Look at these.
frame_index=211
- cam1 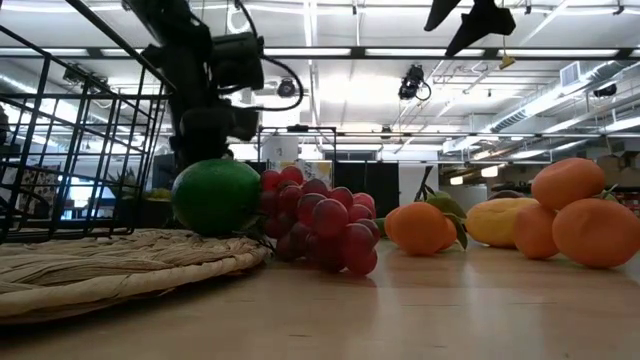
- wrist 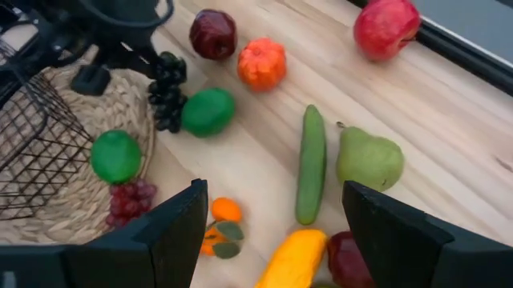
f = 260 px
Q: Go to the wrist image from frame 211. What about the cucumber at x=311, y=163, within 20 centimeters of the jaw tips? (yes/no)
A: no
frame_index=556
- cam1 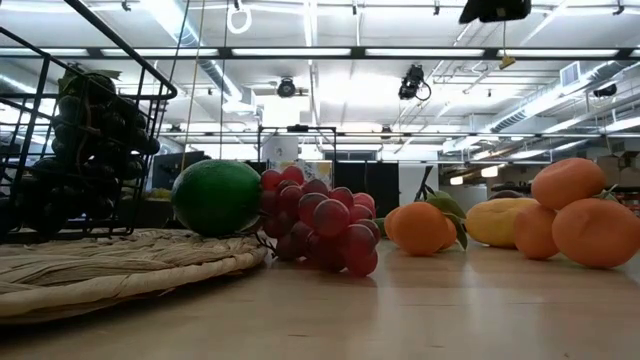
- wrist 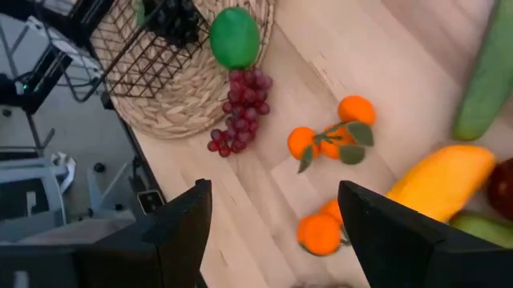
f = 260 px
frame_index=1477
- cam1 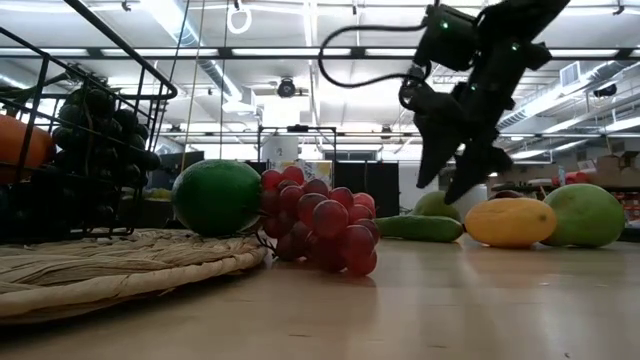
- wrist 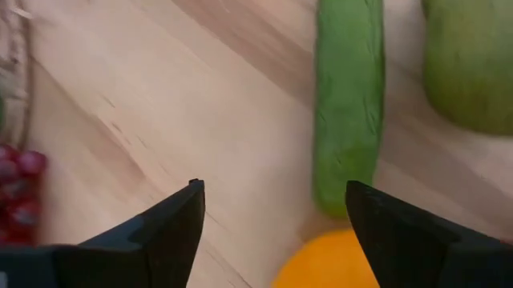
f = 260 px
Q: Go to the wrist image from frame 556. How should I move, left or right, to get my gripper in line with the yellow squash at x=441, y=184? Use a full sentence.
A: To center on the yellow squash at x=441, y=184, the arm must translate right.
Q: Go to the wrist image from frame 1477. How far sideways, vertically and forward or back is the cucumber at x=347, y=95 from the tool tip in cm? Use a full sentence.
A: In the tool frame, the cucumber at x=347, y=95 is offset from the fingertips by 4 centimeters to the right, 3 centimeters up and 3 centimeters forward.
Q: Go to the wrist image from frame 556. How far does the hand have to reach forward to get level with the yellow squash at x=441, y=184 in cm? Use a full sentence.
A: Only counting the approach direction, the yellow squash at x=441, y=184 is forward of the fingertip plane by 13 centimeters.
